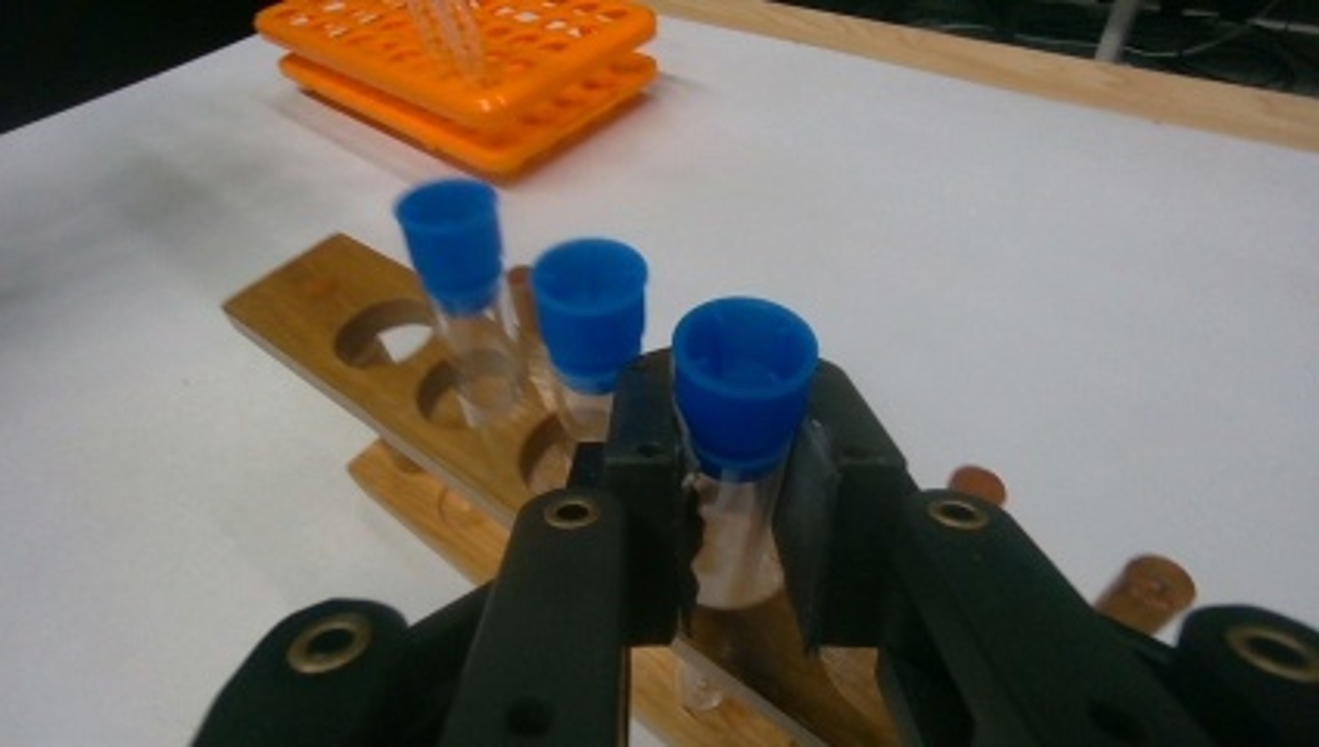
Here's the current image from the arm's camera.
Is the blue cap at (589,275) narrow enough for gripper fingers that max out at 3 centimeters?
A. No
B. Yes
B. Yes
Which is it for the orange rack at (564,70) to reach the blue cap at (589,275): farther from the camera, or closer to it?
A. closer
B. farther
A. closer
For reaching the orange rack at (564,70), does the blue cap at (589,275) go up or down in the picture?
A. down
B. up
B. up
